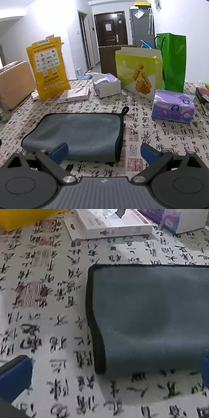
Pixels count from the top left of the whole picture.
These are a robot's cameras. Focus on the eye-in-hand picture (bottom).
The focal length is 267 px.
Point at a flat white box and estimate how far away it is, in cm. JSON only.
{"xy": [108, 222], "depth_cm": 47.9}
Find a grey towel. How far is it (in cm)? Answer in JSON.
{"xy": [183, 311], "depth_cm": 33.0}
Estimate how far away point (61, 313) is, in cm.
32.9
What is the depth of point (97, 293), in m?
0.334
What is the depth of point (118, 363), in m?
0.249
